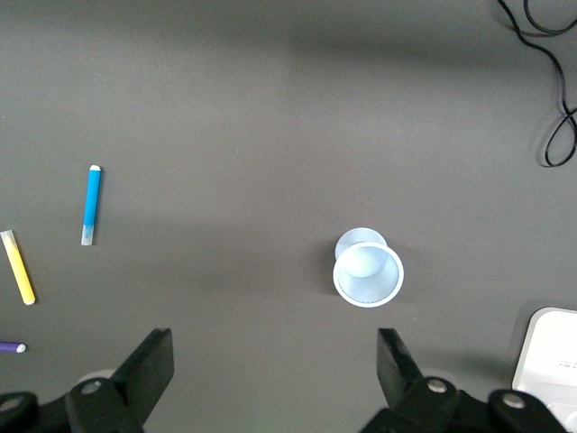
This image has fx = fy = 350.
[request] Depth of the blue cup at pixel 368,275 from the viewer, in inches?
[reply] That's 21.4 inches.
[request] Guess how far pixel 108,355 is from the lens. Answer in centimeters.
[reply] 62.0 centimeters from the camera.
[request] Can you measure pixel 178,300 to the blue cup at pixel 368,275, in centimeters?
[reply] Close to 31.7 centimeters.
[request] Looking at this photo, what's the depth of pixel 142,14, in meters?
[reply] Maybe 0.500 meters.
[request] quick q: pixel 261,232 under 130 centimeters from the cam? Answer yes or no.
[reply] yes
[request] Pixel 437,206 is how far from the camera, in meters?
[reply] Maybe 0.527 meters.
